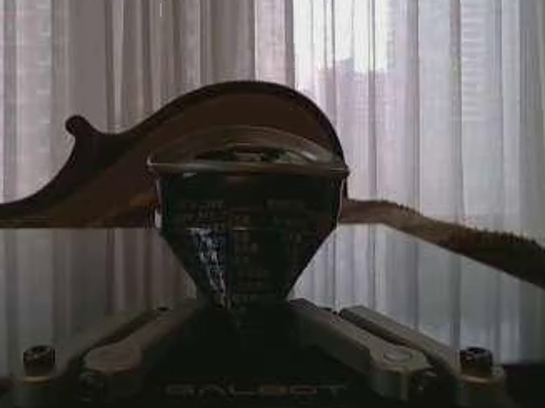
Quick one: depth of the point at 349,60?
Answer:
2.61 metres
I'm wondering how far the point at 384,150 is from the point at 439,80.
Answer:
0.36 metres
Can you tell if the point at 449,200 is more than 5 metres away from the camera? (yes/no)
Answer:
no
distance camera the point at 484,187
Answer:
2.76 metres
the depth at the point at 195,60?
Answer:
2.50 metres
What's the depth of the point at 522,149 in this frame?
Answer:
2.81 metres
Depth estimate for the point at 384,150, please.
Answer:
2.67 metres
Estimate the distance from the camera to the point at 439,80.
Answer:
2.68 metres
